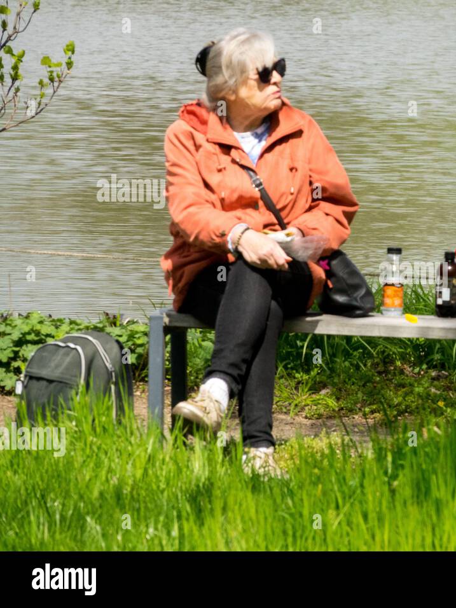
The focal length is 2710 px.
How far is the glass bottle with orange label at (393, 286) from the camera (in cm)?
1119.5
